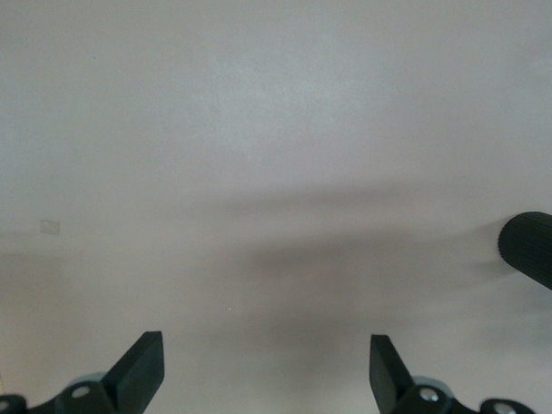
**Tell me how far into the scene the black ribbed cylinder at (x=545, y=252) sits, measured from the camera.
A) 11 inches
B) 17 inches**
B)

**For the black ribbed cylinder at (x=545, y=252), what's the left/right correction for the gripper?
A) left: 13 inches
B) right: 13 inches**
B)

